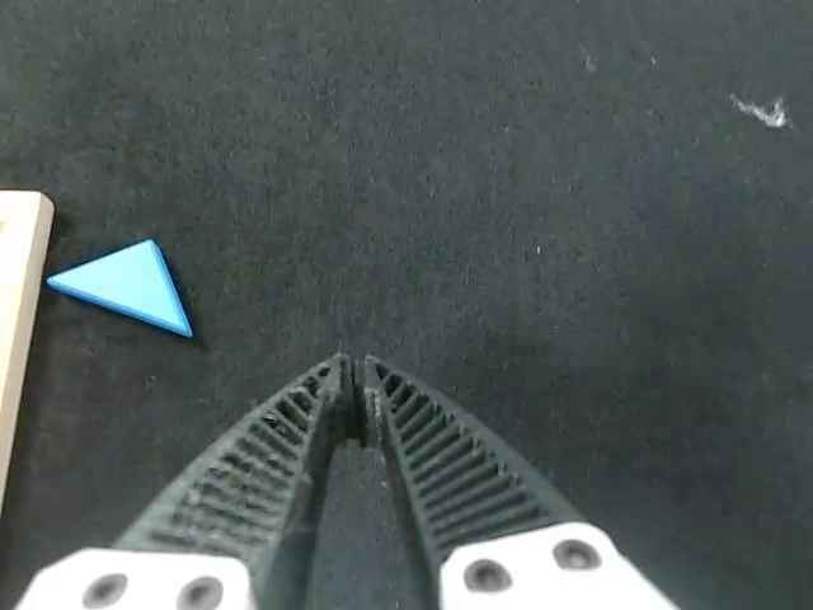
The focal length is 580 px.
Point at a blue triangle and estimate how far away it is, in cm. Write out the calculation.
Location: (128, 282)
Opposite edges: (117, 312), (142, 241)
Span in pixels = sqrt((142 - 117)^2 + (312 - 241)^2) = 75 px
Actual span: about 2.4 cm
Depth = focal length * actual span / span in pixels = 580 * 2.4 / 75 = 18.6 cm
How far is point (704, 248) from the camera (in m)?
0.206
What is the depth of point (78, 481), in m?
0.170
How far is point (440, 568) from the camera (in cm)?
7.8
